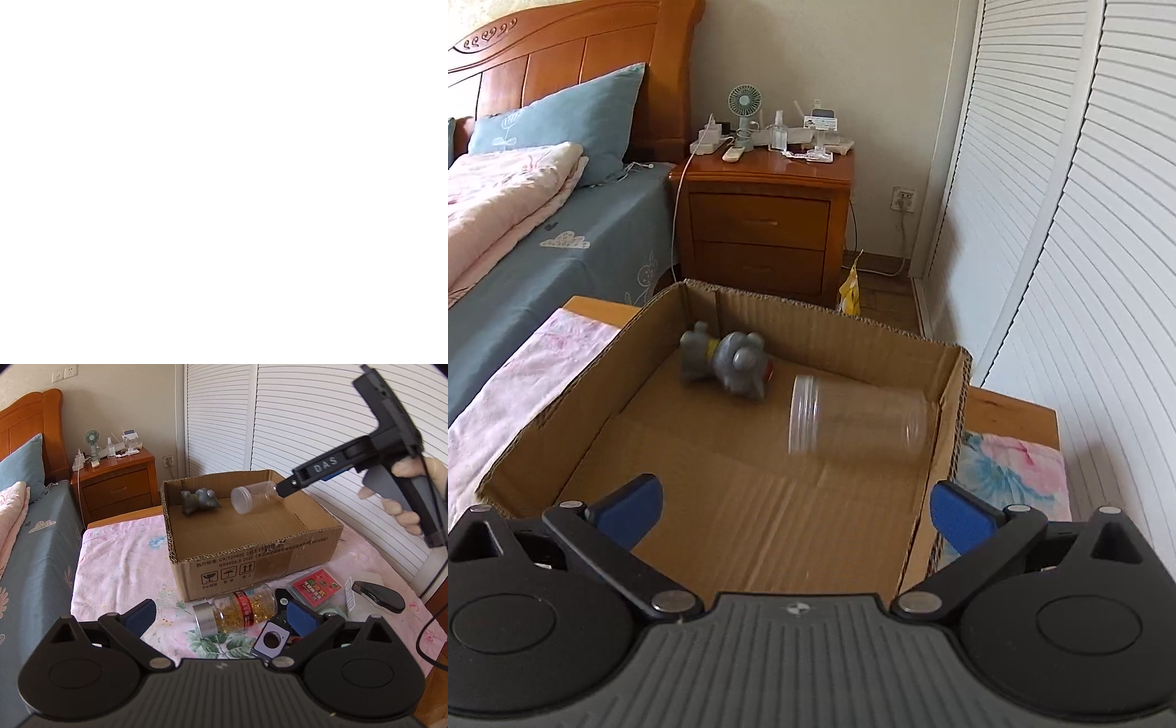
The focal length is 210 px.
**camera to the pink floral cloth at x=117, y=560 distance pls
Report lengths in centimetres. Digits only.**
32.4

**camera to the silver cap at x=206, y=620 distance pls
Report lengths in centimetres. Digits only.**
21.0

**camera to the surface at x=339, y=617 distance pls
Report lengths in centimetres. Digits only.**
8.6

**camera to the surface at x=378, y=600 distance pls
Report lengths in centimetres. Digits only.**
20.1

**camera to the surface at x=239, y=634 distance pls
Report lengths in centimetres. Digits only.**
23.7

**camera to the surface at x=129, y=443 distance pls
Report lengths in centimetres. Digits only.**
105.2

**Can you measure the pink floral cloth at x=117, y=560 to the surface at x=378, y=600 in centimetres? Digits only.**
39.4

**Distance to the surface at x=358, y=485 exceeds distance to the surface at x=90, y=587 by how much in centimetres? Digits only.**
18.4

